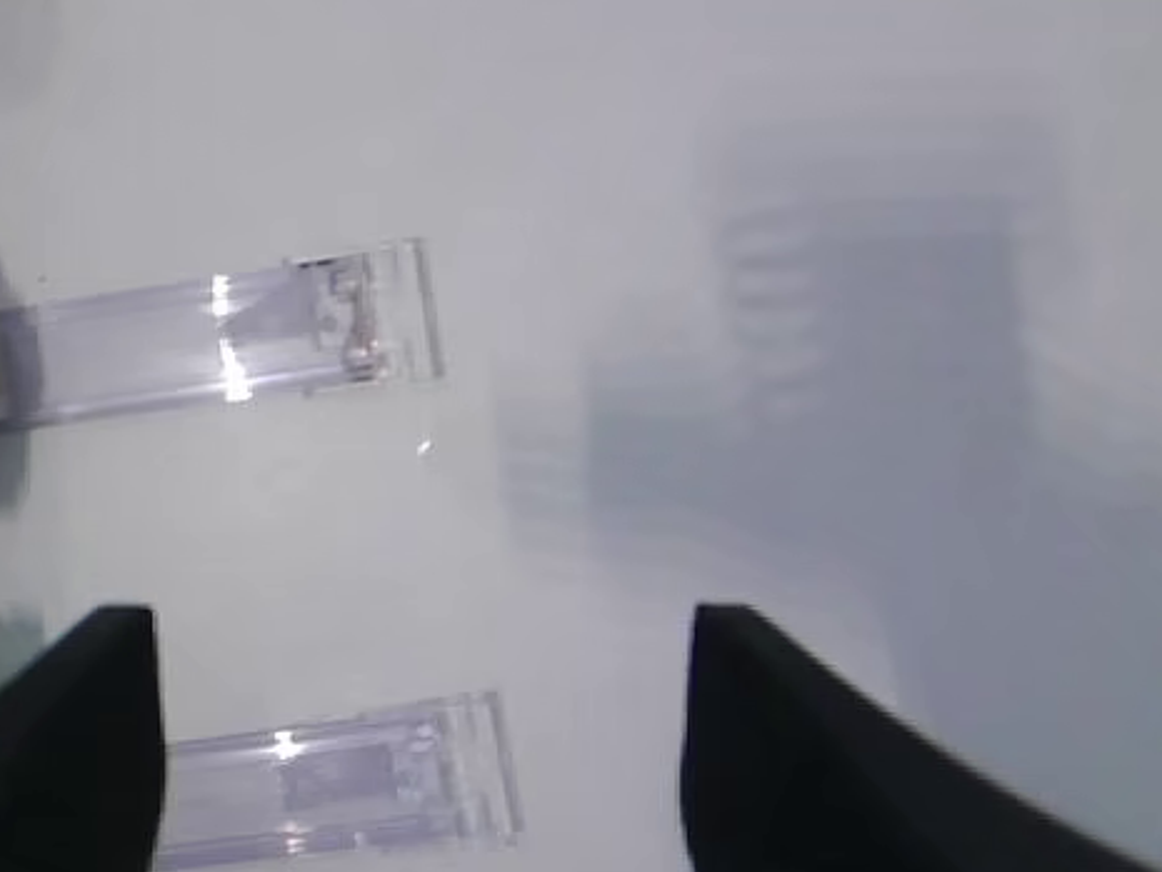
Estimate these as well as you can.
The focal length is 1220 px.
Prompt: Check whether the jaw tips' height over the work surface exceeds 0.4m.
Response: no

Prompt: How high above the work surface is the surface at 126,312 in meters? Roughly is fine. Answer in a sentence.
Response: It's 0.00m up.

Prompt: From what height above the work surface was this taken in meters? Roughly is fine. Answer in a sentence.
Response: The camera is at 0.32m.

